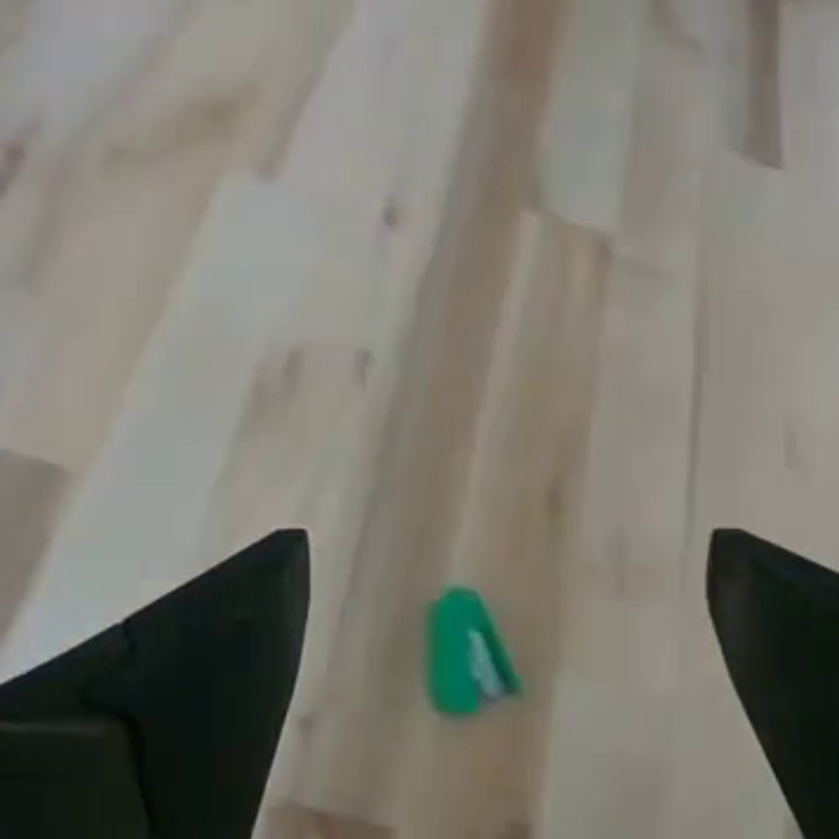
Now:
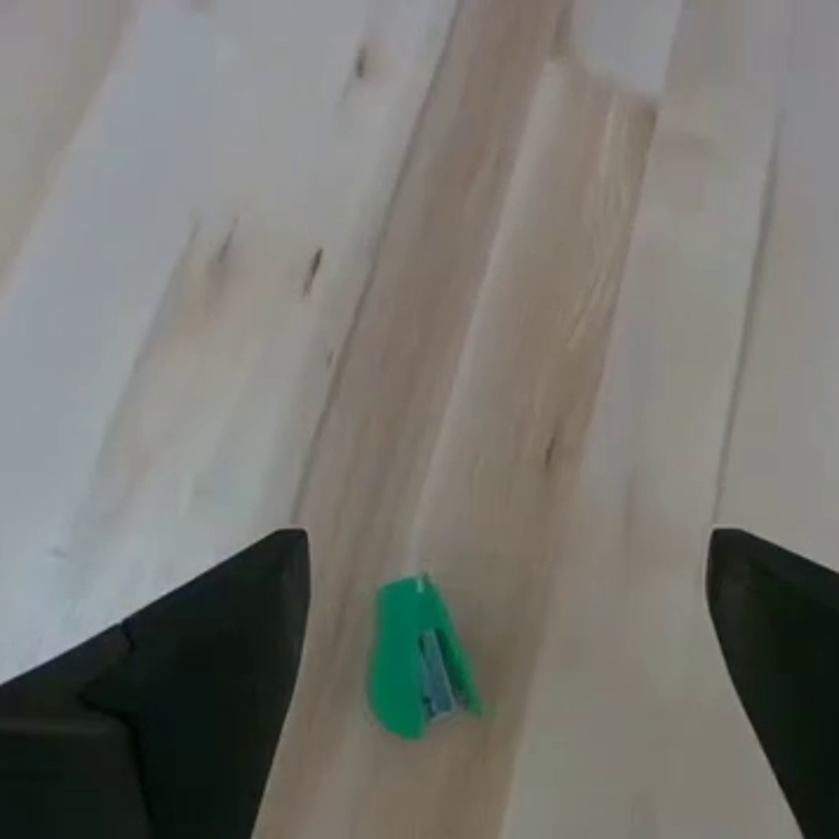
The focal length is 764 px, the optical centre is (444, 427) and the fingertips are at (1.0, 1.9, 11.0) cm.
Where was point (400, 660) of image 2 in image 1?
[454, 656]
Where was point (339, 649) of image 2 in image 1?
[404, 649]
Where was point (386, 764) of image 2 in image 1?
[448, 739]
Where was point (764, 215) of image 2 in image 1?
[699, 319]
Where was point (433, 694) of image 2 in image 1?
[483, 682]
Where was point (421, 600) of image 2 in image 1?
[466, 609]
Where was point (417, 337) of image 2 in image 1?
[445, 415]
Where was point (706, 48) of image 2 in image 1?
[644, 199]
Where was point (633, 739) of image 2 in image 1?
[642, 719]
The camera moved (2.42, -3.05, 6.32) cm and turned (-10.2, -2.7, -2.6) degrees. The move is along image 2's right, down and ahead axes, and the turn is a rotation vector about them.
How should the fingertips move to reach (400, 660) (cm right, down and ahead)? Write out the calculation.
In image 1: (454, 656)
Lens distortion: small
Without the rotation = (454, 656) rotated by (10.2, 2.7, 2.6) degrees = (482, 515)
Disparity in y = 515 − 660 = -145 px
Pixels from centre = 515 − 427 = 88 px
Depth = (focal length × move down − pixels from centre × move ahead) / disparity = (764 × (-3.05) − 88 × 6.32) / (-145) = (-2330.2 − 556.16) / (-145) = -2886.36 / (-145) = 19.9 cm
Right of the camera = (x − centre x) × depth / focal length = (400 − 444) × 19.9 / 764 = -1.1 cm
Down from the camera = (y − centre y) × depth / focal length = (660 − 427) × 19.9 / 764 = 6.1 cm
Offset = (right, down, depth) − fingertips = (-1.1, 6.1, 19.9) − (1.0, 1.9, 11.0) = (-2.1, 4.2, 8.9) cm
Is that point where the fingertips would close? no
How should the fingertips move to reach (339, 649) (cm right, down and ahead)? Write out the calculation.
In image 1: (404, 649)
Lens distortion: small
Without the rotation = (404, 649) rotated by (10.2, 2.7, 2.6) degrees = (434, 506)
Disparity in y = 506 − 649 = -143 px
Pixels from centre = 506 − 427 = 79 px
Depth = (focal length × move down − pixels from centre × move ahead) / disparity = (764 × (-3.05) − 79 × 6.32) / (-143) = (-2330.2 − 499.28) / (-143) = -2829.48 / (-143) = 19.8 cm
Right of the camera = (x − centre x) × depth / focal length = (339 − 444) × 19.8 / 764 = -2.7 cm
Down from the camera = (y − centre y) × depth / focal length = (649 − 427) × 19.8 / 764 = 5.8 cm
Offset = (right, down, depth) − fingertips = (-2.7, 5.8, 19.8) − (1.0, 1.9, 11.0) = (-3.7, 3.9, 8.8) cm
Is that point where the fingertips would close? no
